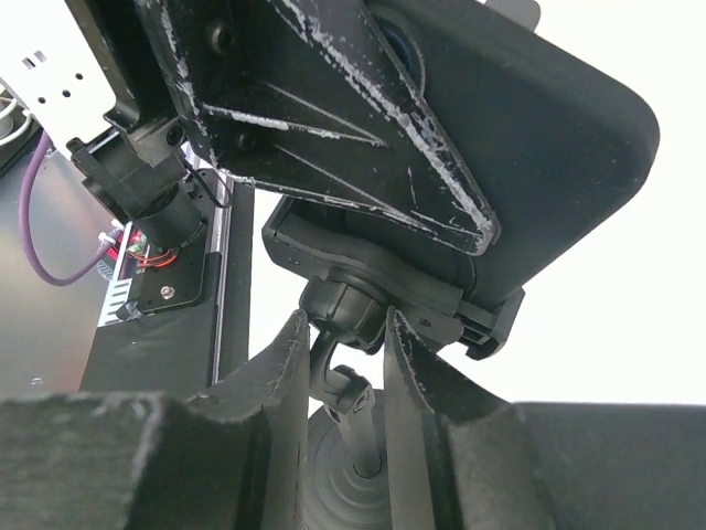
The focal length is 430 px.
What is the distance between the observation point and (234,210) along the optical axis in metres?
0.510

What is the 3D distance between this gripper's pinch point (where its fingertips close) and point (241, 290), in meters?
0.311

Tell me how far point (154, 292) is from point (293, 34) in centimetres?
40.7

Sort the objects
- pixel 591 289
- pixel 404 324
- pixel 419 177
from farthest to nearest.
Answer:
pixel 591 289
pixel 404 324
pixel 419 177

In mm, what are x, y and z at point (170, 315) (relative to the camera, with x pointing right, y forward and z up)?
(-183, 428, -44)

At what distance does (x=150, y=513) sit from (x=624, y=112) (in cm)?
8.8

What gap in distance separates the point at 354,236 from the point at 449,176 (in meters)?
0.054

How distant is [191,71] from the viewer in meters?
0.096

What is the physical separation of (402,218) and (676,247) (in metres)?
0.364

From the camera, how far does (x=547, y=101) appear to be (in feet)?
0.255

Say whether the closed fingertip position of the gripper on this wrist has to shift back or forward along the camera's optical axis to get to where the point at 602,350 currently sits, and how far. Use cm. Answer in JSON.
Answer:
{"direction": "forward", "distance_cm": 18.1}

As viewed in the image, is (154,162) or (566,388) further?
(566,388)

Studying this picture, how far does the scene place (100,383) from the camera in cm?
39.5

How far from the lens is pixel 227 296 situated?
439mm

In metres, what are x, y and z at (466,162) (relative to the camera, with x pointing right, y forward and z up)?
(0.026, 0.099, 0.025)

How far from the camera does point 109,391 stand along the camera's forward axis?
1.277ft

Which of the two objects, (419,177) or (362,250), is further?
(362,250)

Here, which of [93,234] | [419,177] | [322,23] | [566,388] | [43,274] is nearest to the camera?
[322,23]

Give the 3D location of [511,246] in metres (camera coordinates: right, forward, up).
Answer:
(0.040, 0.110, 0.006)

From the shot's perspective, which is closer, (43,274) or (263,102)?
(263,102)

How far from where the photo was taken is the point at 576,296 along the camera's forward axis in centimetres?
35.9

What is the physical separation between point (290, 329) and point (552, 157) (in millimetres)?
79

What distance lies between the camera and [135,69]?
0.341 feet

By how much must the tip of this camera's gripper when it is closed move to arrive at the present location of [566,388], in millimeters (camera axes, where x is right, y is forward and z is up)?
(160, 170, -70)

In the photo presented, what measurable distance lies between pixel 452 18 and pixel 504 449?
78mm

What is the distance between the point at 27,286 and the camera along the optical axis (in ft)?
1.649

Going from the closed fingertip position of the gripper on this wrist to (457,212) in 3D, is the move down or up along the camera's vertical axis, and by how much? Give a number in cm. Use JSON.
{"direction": "up", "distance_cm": 3.2}
